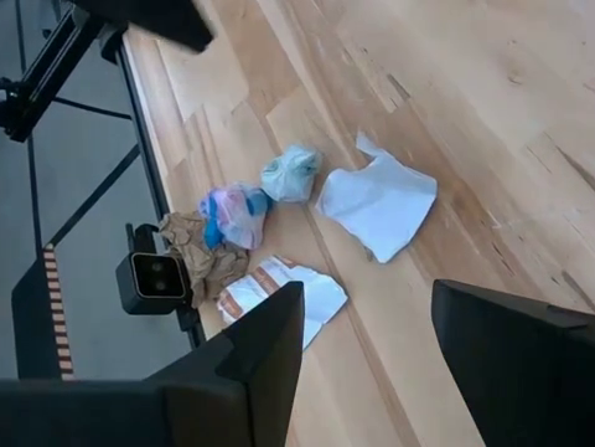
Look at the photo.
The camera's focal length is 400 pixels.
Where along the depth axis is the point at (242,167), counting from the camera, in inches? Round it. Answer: 14 in
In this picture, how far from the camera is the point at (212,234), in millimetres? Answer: 306 mm
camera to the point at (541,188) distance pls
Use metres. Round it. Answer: 0.21 m
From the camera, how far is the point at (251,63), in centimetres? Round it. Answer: 38 cm
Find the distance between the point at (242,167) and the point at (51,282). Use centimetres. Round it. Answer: 237 cm
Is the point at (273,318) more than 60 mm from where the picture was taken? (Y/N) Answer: Y
